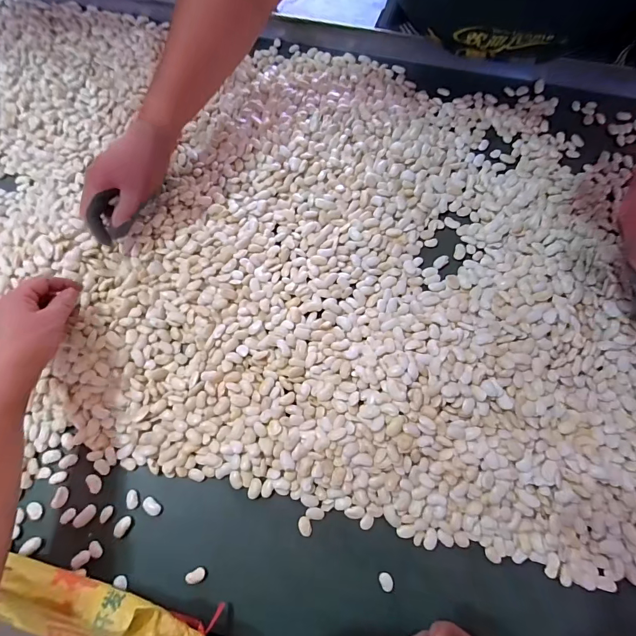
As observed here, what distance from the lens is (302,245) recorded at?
50.3cm

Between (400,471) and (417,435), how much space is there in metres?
0.041

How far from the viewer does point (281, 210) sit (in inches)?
20.43

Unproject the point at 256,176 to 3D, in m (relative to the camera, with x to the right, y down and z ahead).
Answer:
(-0.086, -0.197, 0.526)

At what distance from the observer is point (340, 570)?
1.199 feet

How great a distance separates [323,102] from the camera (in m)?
0.565

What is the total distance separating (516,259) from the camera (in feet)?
1.520

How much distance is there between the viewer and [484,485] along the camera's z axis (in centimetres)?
36.4

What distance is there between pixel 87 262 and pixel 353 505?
1.431 ft

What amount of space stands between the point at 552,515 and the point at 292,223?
44.0 centimetres

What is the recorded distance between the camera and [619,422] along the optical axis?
394 mm

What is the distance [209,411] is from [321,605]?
0.711 feet

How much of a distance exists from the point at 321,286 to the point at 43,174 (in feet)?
1.449

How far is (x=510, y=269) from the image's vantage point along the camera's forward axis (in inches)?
18.09

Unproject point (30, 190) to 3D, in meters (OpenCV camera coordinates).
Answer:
(-0.417, -0.185, 0.547)

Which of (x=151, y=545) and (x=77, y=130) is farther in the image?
(x=77, y=130)

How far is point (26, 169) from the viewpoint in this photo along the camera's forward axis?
0.560 m

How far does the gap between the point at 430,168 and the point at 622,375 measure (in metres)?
0.342

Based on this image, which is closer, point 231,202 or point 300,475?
point 300,475

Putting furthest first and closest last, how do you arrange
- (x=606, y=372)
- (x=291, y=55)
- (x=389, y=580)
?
(x=291, y=55)
(x=606, y=372)
(x=389, y=580)

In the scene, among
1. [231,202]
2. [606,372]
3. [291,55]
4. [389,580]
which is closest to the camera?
[389,580]

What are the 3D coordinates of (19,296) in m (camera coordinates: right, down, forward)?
(-0.290, -0.021, 0.368)

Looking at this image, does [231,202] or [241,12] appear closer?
[241,12]
